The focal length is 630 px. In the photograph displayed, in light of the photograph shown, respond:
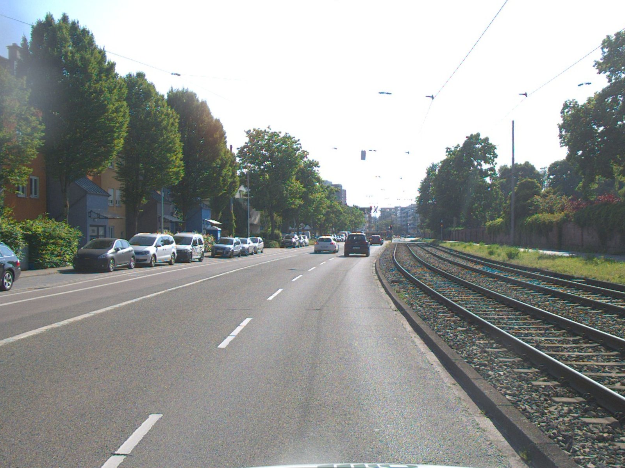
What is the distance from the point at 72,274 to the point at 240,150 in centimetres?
5386

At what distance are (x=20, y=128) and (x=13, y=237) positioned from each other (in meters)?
8.66

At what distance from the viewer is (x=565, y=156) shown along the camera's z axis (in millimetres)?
45247

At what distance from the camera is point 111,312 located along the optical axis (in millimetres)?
12170

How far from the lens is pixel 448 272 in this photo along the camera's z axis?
25824 mm

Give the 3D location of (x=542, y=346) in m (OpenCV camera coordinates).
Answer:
(3.24, 1.51, 8.78)

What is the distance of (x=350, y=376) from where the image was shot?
684 centimetres

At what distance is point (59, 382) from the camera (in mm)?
6523

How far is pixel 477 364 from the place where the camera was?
7.13 metres

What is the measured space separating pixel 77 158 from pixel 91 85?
371cm

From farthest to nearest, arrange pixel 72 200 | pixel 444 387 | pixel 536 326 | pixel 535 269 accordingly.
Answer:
1. pixel 72 200
2. pixel 535 269
3. pixel 536 326
4. pixel 444 387

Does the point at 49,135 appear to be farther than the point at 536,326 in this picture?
Yes

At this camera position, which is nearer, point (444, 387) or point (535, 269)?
point (444, 387)

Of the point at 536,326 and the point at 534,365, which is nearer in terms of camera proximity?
the point at 534,365

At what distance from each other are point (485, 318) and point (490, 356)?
415 cm

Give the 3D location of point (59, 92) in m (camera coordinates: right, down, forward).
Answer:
(-13.04, -6.96, 32.89)

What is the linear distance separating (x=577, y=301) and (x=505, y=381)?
8798mm

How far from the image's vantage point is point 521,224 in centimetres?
5808

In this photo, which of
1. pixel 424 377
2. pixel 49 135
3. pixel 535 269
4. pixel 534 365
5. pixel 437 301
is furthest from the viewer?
pixel 49 135

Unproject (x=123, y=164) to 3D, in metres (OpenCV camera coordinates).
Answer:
(-14.75, -5.15, 49.79)

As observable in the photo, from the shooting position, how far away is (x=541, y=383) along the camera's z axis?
641cm

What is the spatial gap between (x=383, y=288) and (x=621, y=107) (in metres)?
31.0

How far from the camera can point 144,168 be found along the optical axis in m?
43.8
